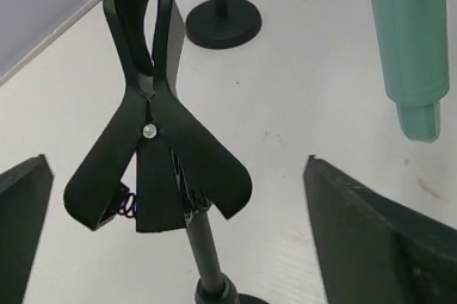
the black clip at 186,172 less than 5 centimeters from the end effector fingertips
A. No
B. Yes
B
